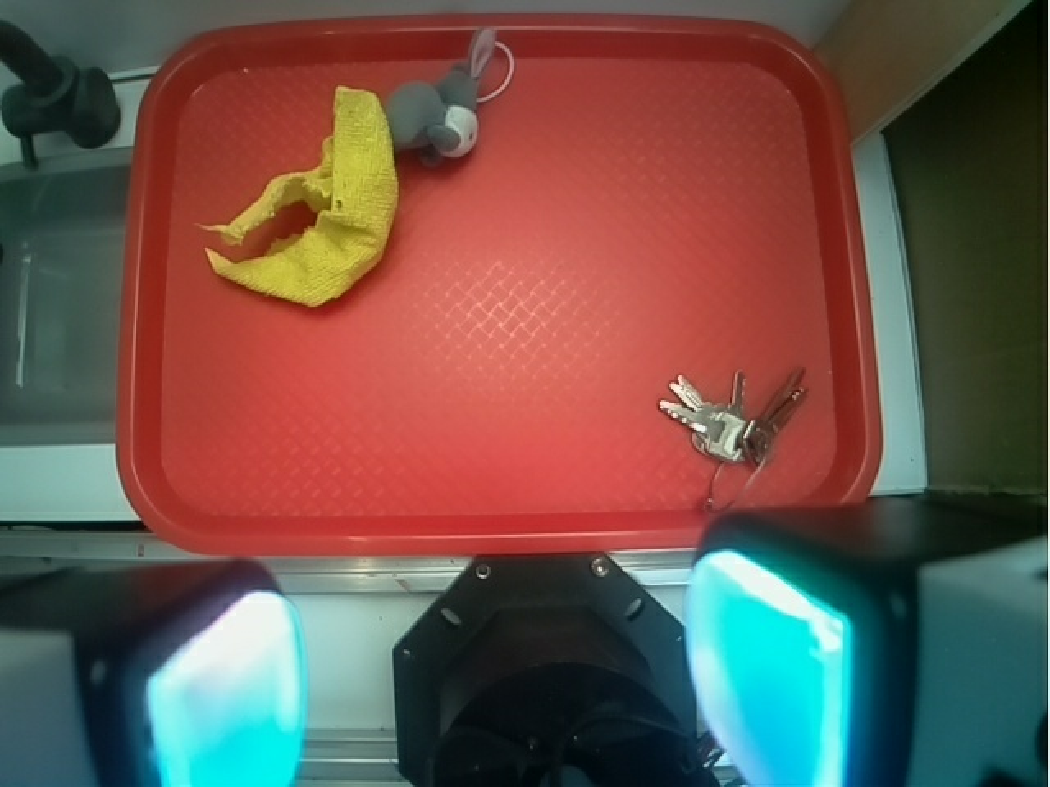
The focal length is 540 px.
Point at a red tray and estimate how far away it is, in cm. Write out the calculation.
Position in the image: (493, 510)
Edges: (125, 287), (865, 282)
Span in pixels = sqrt((865 - 125)^2 + (287 - 282)^2) = 740 px
True span: about 40.7 cm
Depth = focal length * true span / span in pixels = 540 * 40.7 / 740 = 29.7 cm
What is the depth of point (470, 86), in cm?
27.8
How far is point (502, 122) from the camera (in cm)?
31.1
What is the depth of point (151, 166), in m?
0.296
